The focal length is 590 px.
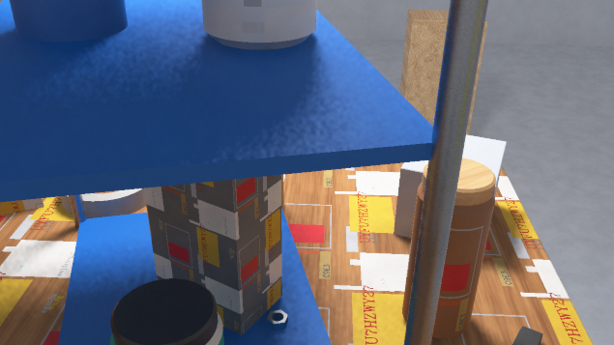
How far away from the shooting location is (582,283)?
1684 millimetres

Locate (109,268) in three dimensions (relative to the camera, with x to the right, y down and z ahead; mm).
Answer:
(-192, 93, 571)

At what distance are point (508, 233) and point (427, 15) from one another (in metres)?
1.659

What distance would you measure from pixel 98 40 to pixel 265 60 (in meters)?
0.106

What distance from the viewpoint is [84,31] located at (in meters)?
0.347

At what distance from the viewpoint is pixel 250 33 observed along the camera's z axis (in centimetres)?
32.9

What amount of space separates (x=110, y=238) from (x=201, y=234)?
194mm

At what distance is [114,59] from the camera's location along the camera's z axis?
0.320 m

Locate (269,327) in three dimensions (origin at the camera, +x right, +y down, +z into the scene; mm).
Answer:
(-32, 133, 502)

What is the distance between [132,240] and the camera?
61.2cm

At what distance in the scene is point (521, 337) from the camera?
49.2 cm

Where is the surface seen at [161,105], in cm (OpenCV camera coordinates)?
(-6.5, -3.0, 26.5)

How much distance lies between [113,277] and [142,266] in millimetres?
29

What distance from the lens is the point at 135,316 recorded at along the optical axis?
0.371 meters

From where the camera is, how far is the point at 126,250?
1.954 ft

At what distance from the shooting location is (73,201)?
0.626 m
